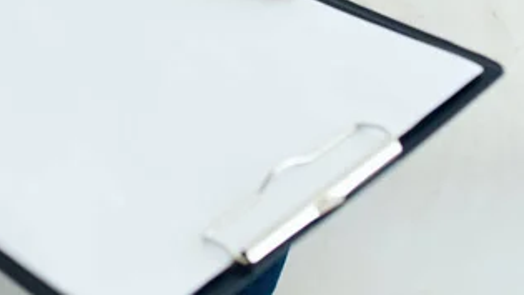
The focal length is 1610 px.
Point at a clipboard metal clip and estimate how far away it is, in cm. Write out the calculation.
Pixel: (306, 210)
Opposite edges: (220, 247), (395, 137)
Size in pixels = √((395 − 220)² + (247 − 137)²) = 207 px
True size ≈ 9.3 cm
Distance from the camera = focal length × true size ÷ size in pixels = 1610 × 9.3 ÷ 207 = 72.3 cm
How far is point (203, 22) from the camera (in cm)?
83.5
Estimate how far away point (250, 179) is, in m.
0.74
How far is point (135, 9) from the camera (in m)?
0.84
